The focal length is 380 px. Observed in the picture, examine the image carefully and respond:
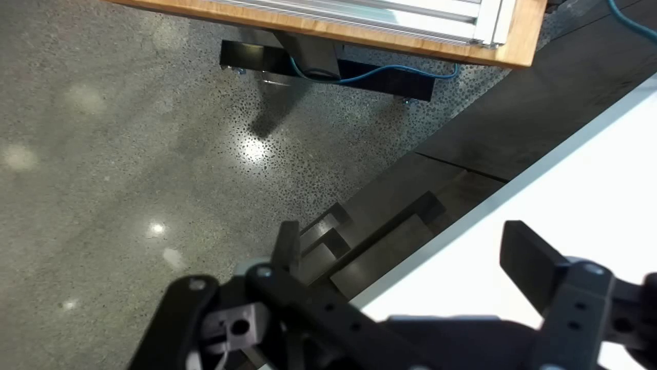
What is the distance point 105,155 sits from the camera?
51.67 inches

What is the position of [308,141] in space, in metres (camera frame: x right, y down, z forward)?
(-0.073, -0.153, 1.251)

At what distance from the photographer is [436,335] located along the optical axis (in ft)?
0.29

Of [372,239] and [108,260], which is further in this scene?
[108,260]

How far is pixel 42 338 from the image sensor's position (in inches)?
56.94

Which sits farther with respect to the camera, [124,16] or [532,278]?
[124,16]

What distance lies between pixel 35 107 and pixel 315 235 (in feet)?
3.67

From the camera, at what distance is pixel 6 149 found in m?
1.33

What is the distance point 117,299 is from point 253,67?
1.00m

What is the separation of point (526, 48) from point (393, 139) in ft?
2.83

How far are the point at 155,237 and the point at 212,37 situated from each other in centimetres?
71.7

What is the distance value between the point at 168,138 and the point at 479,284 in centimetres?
116.9

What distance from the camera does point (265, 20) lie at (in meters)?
0.40

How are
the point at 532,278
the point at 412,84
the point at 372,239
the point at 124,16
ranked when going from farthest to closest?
the point at 124,16 > the point at 412,84 > the point at 372,239 > the point at 532,278

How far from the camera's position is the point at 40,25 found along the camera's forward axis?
4.160ft

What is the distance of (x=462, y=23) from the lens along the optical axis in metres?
0.37

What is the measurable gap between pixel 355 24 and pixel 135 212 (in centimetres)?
121.6

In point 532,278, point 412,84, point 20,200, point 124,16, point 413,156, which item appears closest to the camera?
point 532,278

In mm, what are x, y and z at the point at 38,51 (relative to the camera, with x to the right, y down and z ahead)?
(-989, -461, 1277)

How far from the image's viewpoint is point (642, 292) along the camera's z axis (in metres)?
0.11

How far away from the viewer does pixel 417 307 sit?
409 millimetres

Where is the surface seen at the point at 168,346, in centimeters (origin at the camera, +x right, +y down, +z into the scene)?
(-3.7, 3.6, 8.5)

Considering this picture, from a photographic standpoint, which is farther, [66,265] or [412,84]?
[66,265]
